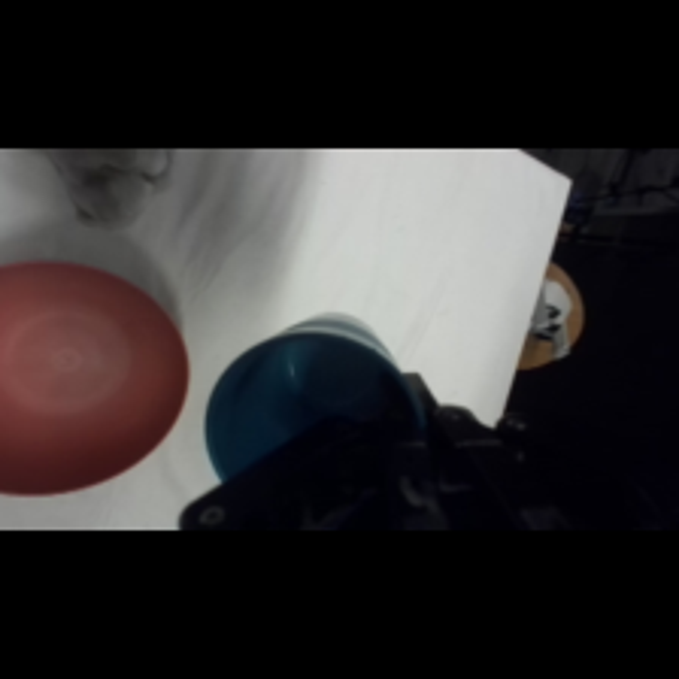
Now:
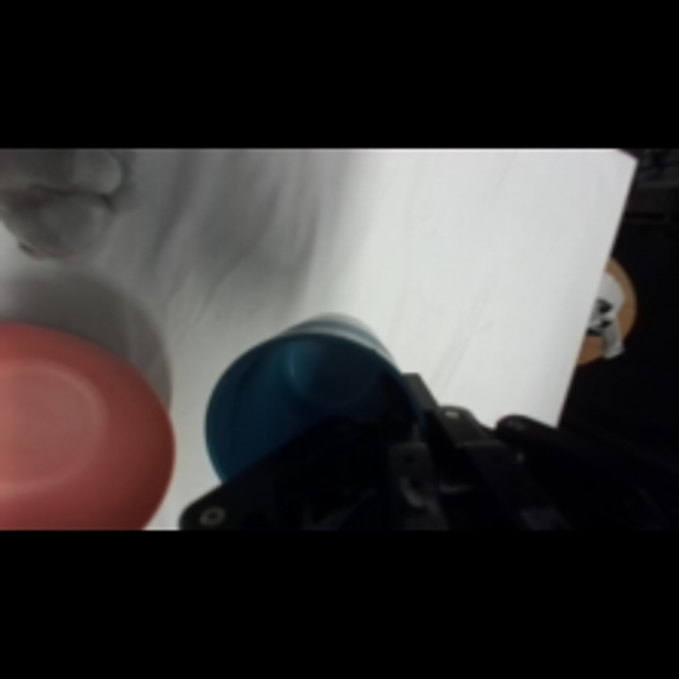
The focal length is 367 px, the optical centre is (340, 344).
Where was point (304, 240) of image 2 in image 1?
[295, 228]
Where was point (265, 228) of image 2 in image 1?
[265, 215]
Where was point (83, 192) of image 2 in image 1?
[138, 173]
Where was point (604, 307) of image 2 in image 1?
[553, 313]
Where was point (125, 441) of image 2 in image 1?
[144, 381]
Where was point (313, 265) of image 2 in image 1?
[302, 248]
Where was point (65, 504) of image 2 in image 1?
[91, 431]
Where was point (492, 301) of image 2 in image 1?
[449, 292]
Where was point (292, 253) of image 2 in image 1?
[285, 237]
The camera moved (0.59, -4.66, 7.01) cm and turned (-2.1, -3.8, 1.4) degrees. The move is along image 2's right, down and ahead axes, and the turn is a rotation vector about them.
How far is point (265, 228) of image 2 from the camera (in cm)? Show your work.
Match in image 1: (265, 215)
Lens distortion: small
With the camera's turn undone = (265, 215) rotated by (2.1, 3.8, -1.4) degrees = (286, 203)
Parallax in y = 203 − 228 = -25 px
Pixels from centre = 203 − 344 = -141 px
Depth = (focal length × move down − pixels from centre × move ahead) ÷ parallax = (367 × (-4.66) − (-141) × 7.01) ÷ (-25) = (-1710.22 − (-988.41)) ÷ (-25) = -721.81 ÷ (-25) = 28.9 cm
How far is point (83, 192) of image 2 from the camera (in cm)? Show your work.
Match in image 1: (138, 173)
Lens distortion: small
With the camera's turn undone = (138, 173) rotated by (2.1, 3.8, -1.4) degrees = (161, 167)
Parallax in x = 161 − 83 = 78 px
Pixels from centre = 161 − 340 = -179 px
Depth = (focal length × move right − pixels from centre × move ahead) ÷ parallax = (367 × 0.59 − (-179) × 7.01) ÷ 78 = (216.53 − (-1254.79)) ÷ 78 = 1471.32 ÷ 78 = 18.9 cm
